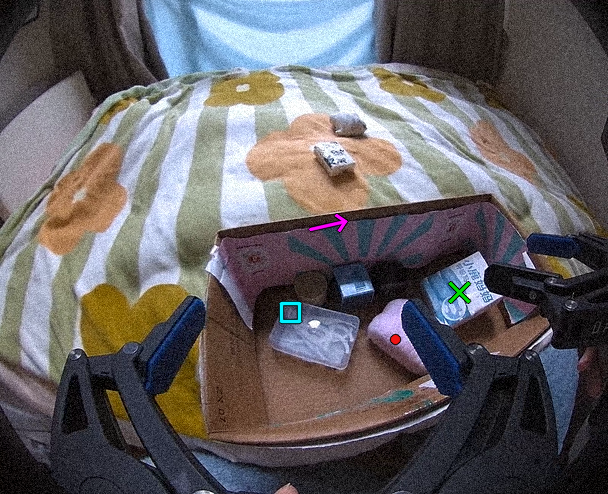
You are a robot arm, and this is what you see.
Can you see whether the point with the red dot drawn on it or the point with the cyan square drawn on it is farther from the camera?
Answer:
the point with the cyan square drawn on it
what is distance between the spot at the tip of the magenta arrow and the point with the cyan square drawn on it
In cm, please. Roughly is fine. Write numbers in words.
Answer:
eleven centimetres
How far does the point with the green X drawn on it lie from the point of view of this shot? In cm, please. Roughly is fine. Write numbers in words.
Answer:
twenty-one centimetres
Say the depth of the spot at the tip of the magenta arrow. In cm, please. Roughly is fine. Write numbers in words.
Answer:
twenty-two centimetres
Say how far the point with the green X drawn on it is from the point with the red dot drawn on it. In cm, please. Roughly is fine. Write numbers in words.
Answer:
nine centimetres
